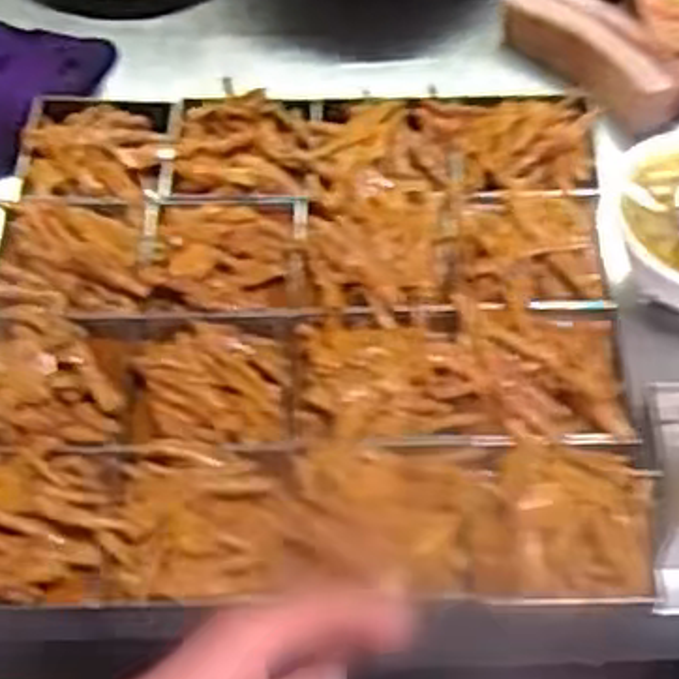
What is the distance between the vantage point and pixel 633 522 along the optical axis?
795 millimetres

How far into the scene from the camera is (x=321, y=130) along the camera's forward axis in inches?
41.14

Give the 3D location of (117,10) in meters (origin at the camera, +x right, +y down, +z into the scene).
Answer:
(-0.228, -0.338, 1.262)

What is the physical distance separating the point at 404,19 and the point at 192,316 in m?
0.46

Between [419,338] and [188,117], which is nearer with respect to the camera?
[419,338]

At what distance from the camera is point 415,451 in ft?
2.75

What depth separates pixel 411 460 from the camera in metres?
0.83

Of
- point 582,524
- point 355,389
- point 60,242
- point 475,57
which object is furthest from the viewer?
point 475,57

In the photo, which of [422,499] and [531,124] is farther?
[531,124]

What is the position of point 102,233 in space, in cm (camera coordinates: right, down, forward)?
(-18.9, -8.4, 97.4)

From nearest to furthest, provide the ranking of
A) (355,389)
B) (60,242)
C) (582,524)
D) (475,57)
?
1. (582,524)
2. (355,389)
3. (60,242)
4. (475,57)

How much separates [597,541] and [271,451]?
23.3 cm

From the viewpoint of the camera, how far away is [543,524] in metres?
0.79

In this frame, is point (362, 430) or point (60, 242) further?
point (60, 242)

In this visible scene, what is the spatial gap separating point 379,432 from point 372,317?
4.26 inches

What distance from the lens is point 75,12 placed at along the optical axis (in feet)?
4.14

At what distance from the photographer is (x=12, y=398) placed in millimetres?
876

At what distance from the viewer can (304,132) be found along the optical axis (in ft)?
3.42

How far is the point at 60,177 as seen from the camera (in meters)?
1.03

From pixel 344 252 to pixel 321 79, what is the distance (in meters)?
0.33

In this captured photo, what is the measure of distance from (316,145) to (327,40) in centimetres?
23.8

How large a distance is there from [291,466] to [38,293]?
264 millimetres

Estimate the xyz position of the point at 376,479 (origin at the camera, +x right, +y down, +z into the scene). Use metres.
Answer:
(0.025, 0.095, 0.813)
